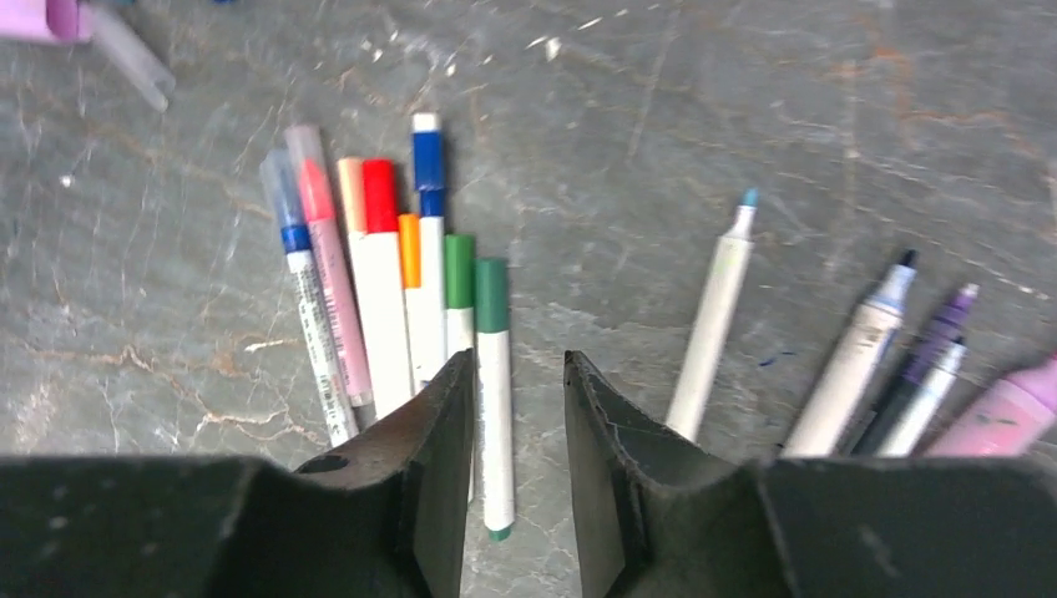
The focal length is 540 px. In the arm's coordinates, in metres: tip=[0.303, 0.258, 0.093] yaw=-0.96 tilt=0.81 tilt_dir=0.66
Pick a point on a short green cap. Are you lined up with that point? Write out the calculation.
Short green cap: at (490, 268)
Spot straight below the gripper: (532, 324)
Offset right in the picture ~ -0.017 m
Offset up in the picture ~ 0.024 m
Picture right, in the arm's axes = (cos(yaw), sin(yaw)) = (cos(-0.96), sin(-0.96)) = (0.574, -0.819)
Picture up, in the arm's axes = (-sin(yaw), cos(yaw)) = (0.819, 0.574)
Move = offset right * picture right + offset up * picture up = -0.017 * (0.574, -0.819) + 0.024 * (0.819, 0.574) = (0.010, 0.028) m
Target = tip + move = (0.303, 0.258) + (0.010, 0.028) = (0.313, 0.286) m
Distance to move = sqrt(0.010**2 + 0.028**2) = 0.030 m
Lined up (within 0.02 m)? 0.030 >= 0.02, so no
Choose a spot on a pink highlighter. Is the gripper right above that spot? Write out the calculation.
Pink highlighter: at (1011, 416)
Spot straight below the gripper: (532, 324)
Offset right in the picture ~ 0.187 m
Offset up in the picture ~ -0.033 m
Picture right, in the arm's axes = (cos(yaw), sin(yaw)) = (cos(-0.96), sin(-0.96)) = (0.574, -0.819)
Picture up, in the arm's axes = (-sin(yaw), cos(yaw)) = (0.819, 0.574)
Move = offset right * picture right + offset up * picture up = 0.187 * (0.574, -0.819) + (-0.033) * (0.819, 0.574) = (0.080, -0.172) m
Target = tip + move = (0.303, 0.258) + (0.080, -0.172) = (0.383, 0.086) m
Distance to move = sqrt(0.080**2 + (-0.172)**2) = 0.190 m
Lined up (within 0.02 m)? 0.190 >= 0.02, so no
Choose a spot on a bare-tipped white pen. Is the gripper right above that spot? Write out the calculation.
Bare-tipped white pen: at (736, 242)
Spot straight below the gripper: (532, 324)
Offset right in the picture ~ 0.080 m
Offset up in the picture ~ 0.034 m
Picture right, in the arm's axes = (cos(yaw), sin(yaw)) = (cos(-0.96), sin(-0.96)) = (0.574, -0.819)
Picture up, in the arm's axes = (-sin(yaw), cos(yaw)) = (0.819, 0.574)
Move = offset right * picture right + offset up * picture up = 0.080 * (0.574, -0.819) + 0.034 * (0.819, 0.574) = (0.074, -0.046) m
Target = tip + move = (0.303, 0.258) + (0.074, -0.046) = (0.377, 0.212) m
Distance to move = sqrt(0.074**2 + (-0.046)**2) = 0.087 m
Lined up (within 0.02 m)? 0.087 >= 0.02, so no
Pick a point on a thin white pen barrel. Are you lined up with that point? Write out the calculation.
Thin white pen barrel: at (827, 414)
Spot straight below the gripper: (532, 324)
Offset right in the picture ~ 0.118 m
Offset up in the picture ~ -0.034 m
Picture right, in the arm's axes = (cos(yaw), sin(yaw)) = (cos(-0.96), sin(-0.96)) = (0.574, -0.819)
Picture up, in the arm's axes = (-sin(yaw), cos(yaw)) = (0.819, 0.574)
Move = offset right * picture right + offset up * picture up = 0.118 * (0.574, -0.819) + (-0.034) * (0.819, 0.574) = (0.040, -0.116) m
Target = tip + move = (0.303, 0.258) + (0.040, -0.116) = (0.343, 0.142) m
Distance to move = sqrt(0.040**2 + (-0.116)**2) = 0.123 m
Lined up (within 0.02 m)? 0.123 >= 0.02, so no
